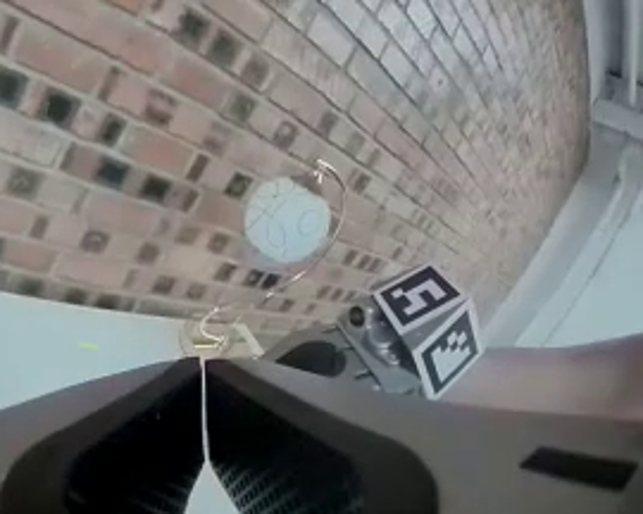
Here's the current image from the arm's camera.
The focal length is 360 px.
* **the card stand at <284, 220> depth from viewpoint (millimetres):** 541
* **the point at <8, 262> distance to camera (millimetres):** 418
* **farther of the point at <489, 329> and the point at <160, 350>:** point at <489, 329>
